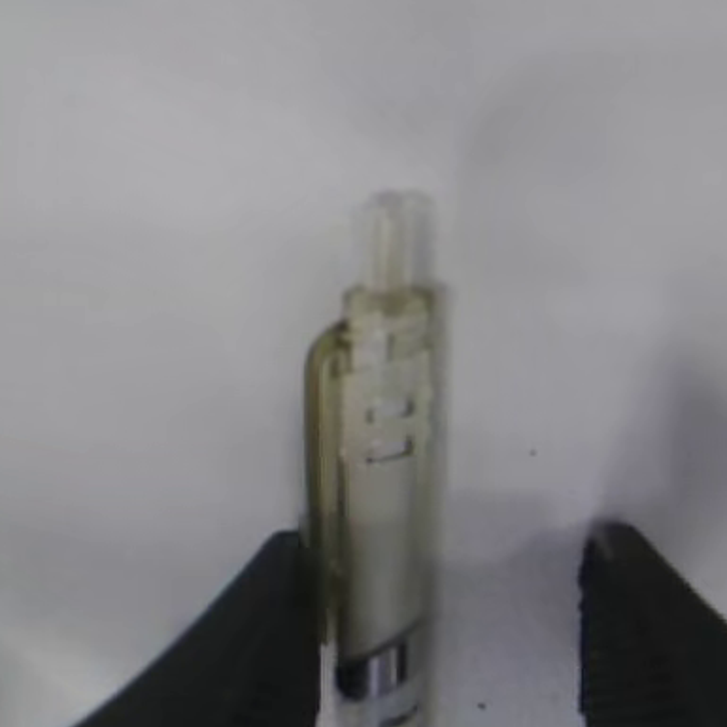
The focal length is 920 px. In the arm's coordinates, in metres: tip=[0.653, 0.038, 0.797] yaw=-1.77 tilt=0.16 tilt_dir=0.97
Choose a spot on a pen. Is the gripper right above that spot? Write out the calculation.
Pen: pixel (380, 567)
Spot straight below the gripper: (444, 554)
Error right in the image ≈ -0.007 m
Error up in the image ≈ 0.003 m
Image right, in the arm's axes = (cos(yaw), sin(yaw)) = (cos(-1.77), sin(-1.77)) = (-0.198, -0.980)
Image up, in the arm's axes = (-sin(yaw), cos(yaw)) = (0.980, -0.198)
Move = error right · image right + error up · image up = -0.007 · (-0.198, -0.980) + 0.003 · (0.980, -0.198) = (0.004, 0.006) m
New position = tip + move = (0.653, 0.038) + (0.004, 0.006) = (0.657, 0.044) m
Distance to move = √(0.004² + 0.006²) = 0.007 m
Lined up (within 0.02 m)? 0.007 < 0.02, so yes
